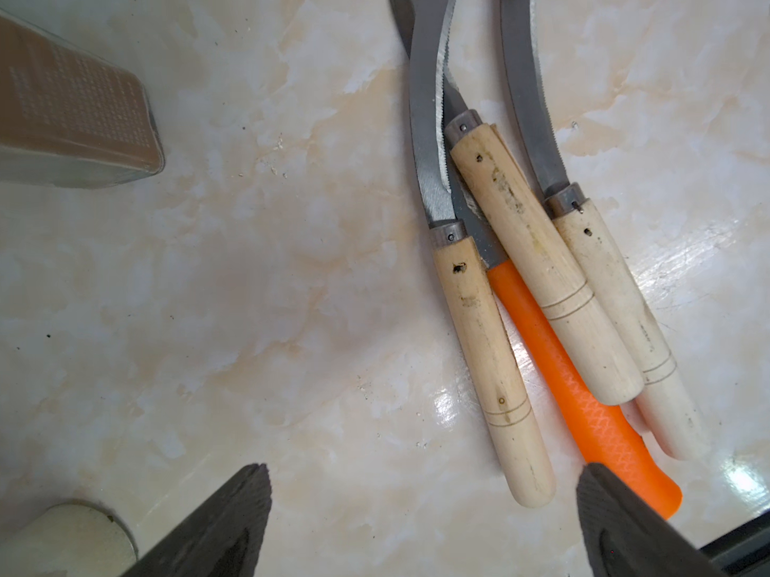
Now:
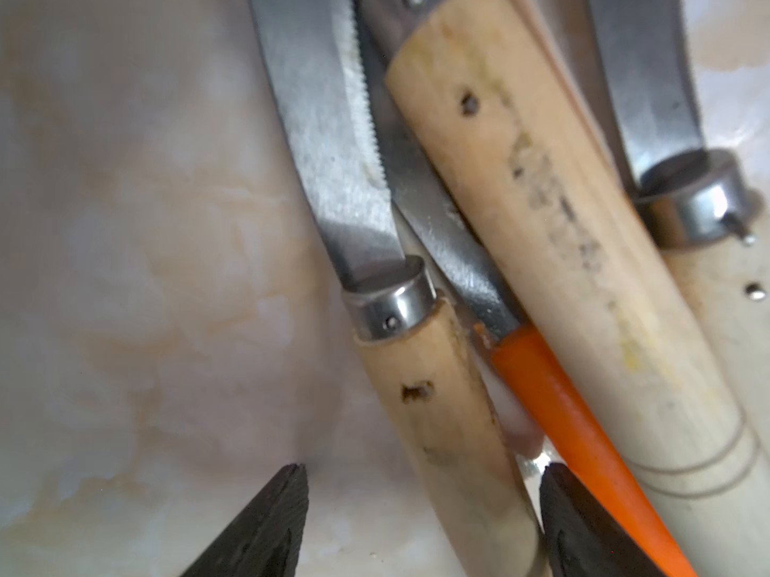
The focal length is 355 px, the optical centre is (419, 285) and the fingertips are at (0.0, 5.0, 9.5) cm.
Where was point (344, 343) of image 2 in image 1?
[420, 264]
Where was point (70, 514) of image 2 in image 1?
[255, 366]
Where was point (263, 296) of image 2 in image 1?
[385, 240]
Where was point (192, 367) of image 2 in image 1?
[344, 276]
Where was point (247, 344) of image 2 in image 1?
[373, 265]
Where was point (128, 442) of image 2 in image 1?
[301, 318]
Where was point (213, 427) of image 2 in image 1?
[346, 312]
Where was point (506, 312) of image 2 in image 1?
[494, 249]
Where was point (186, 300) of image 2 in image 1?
[351, 240]
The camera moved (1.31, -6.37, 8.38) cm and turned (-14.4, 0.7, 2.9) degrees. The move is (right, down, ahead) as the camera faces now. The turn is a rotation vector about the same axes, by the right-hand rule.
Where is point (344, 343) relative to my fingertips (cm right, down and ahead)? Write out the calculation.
Match in image 1: (420, 264)
Lens distortion: small
Corrected for the turn = (420, 264) rotated by (14.4, -0.7, -2.9) degrees = (412, 171)
Parallax in y = 171 - 343 = -172 px
Pixels from centre = 171 - 285 = -114 px
Depth = (focal length * move down - pixels from centre * move ahead) / parallax = (355 * (-6.37) - (-114) * 8.38) / (-172) = (-2261.35 - (-955.32)) / (-172) = -1306.03 / (-172) = 7.6 cm
Right of the camera = (x - centre x) * depth / focal length = (344 - 419) * 7.6 / 355 = -1.6 cm
Down from the camera = (y - centre y) * depth / focal length = (343 - 285) * 7.6 / 355 = 1.2 cm
From the fingertips = (right, down, depth) - fingertips = (-1.6, 1.2, 7.6) - (0.0, 5.0, 9.5) = (-1.6, -3.8, -1.9) cm
Between the fingers? no
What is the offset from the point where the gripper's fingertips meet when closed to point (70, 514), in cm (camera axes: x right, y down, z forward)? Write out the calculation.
Match in image 1: (255, 366)
Lens distortion: small
Corrected for the turn = (255, 366) rotated by (14.4, -0.7, -2.9) degrees = (256, 284)
Parallax in y = 284 - 514 = -230 px
Pixels from centre = 284 - 285 = -1 px
Depth = (focal length * move down - pixels from centre * move ahead) / parallax = (355 * (-6.37) - (-1) * 8.38) / (-230) = (-2261.35 - (-8.38)) / (-230) = -2252.97 / (-230) = 9.8 cm
Right of the camera ~ -9.6 cm
Down from the camera ~ 5.9 cm
From the fingertips = (right, down, depth) - fingertips = (-9.6, 5.9, 9.8) - (0.0, 5.0, 9.5) = (-9.6, 0.9, 0.3) cm
Between the fingers? no
